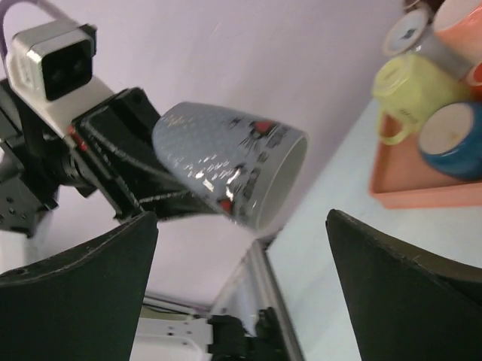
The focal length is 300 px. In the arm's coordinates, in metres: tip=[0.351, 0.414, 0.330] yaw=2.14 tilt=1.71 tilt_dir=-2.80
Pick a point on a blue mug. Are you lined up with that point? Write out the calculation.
Blue mug: at (450, 135)
Where the gripper would land if lowered vertically: (256, 218)
Error right in the image ≈ 0.079 m
Error up in the image ≈ 0.177 m
Image right, in the arm's axes = (cos(yaw), sin(yaw)) = (cos(2.14), sin(2.14)) = (-0.539, 0.842)
Image up, in the arm's axes = (-sin(yaw), cos(yaw)) = (-0.842, -0.539)
Move = error right · image right + error up · image up = 0.079 · (-0.539, 0.842) + 0.177 · (-0.842, -0.539) = (-0.192, -0.029) m
Target = tip + move = (0.351, 0.414) + (-0.192, -0.029) = (0.159, 0.385) m
Distance to move = √((-0.192)² + (-0.029)²) = 0.194 m
Lined up (within 0.02 m)? 0.194 ≥ 0.02, so no
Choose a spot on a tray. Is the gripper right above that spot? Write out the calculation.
Tray: at (404, 182)
Where the gripper would land if lowered vertically: (256, 218)
Error right in the image ≈ -0.009 m (measured in the arm's xy plane; from this camera angle, the point appears right of the landing spot)
Error up in the image ≈ 0.233 m
Image right, in the arm's axes = (cos(yaw), sin(yaw)) = (cos(2.14), sin(2.14)) = (-0.539, 0.842)
Image up, in the arm's axes = (-sin(yaw), cos(yaw)) = (-0.842, -0.539)
Move = error right · image right + error up · image up = -0.009 · (-0.539, 0.842) + 0.233 · (-0.842, -0.539) = (-0.191, -0.133) m
Target = tip + move = (0.351, 0.414) + (-0.191, -0.133) = (0.160, 0.281) m
Distance to move = √((-0.191)² + (-0.133)²) = 0.233 m
Lined up (within 0.02 m)? 0.233 ≥ 0.02, so no
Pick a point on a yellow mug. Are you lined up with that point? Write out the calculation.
Yellow mug: at (412, 88)
Where the gripper would land if lowered vertically: (256, 218)
Error right in the image ≈ 0.092 m
Error up in the image ≈ 0.243 m
Image right, in the arm's axes = (cos(yaw), sin(yaw)) = (cos(2.14), sin(2.14)) = (-0.539, 0.842)
Image up, in the arm's axes = (-sin(yaw), cos(yaw)) = (-0.842, -0.539)
Move = error right · image right + error up · image up = 0.092 · (-0.539, 0.842) + 0.243 · (-0.842, -0.539) = (-0.254, -0.054) m
Target = tip + move = (0.351, 0.414) + (-0.254, -0.054) = (0.097, 0.360) m
Distance to move = √((-0.254)² + (-0.054)²) = 0.260 m
Lined up (within 0.02 m)? 0.260 ≥ 0.02, so no
